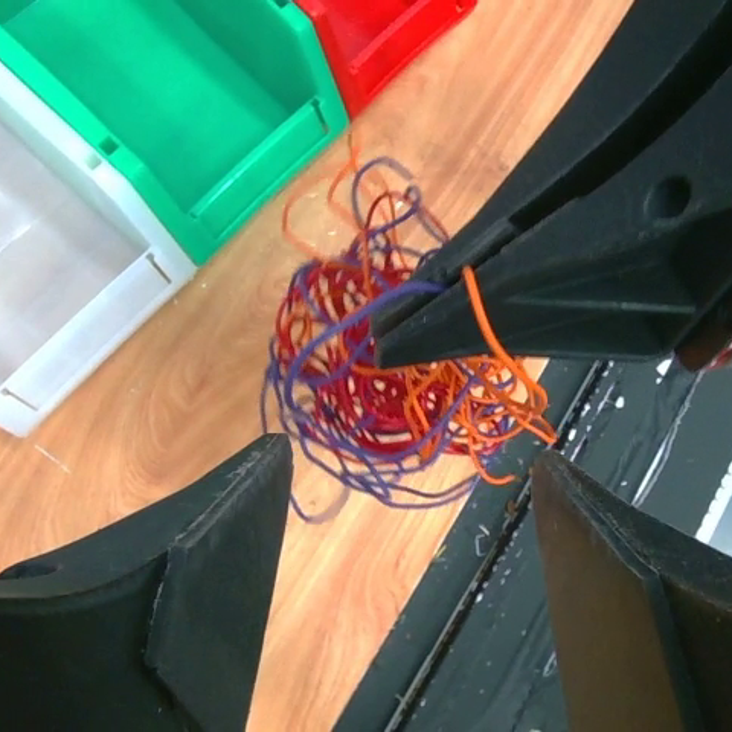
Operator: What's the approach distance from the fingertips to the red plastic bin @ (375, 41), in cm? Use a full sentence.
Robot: The approach-axis offset between the TCP and the red plastic bin @ (375, 41) is 29.4 centimetres.
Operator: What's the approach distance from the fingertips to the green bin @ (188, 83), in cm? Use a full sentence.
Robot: The approach-axis offset between the TCP and the green bin @ (188, 83) is 29.0 centimetres.
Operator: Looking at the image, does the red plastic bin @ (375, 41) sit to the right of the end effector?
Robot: no
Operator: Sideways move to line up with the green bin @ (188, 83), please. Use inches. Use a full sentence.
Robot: The left/right displacement of the green bin @ (188, 83) relative to the tool tip is 5.3 inches left.
